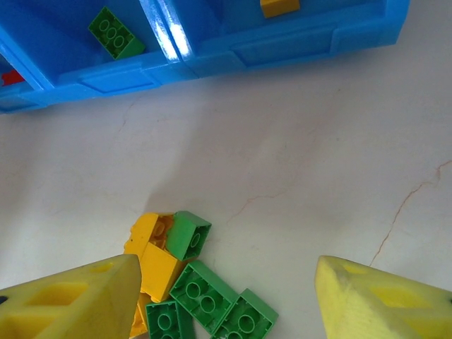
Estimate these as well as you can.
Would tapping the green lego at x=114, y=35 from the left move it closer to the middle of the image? yes
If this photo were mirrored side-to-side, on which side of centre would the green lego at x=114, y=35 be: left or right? right
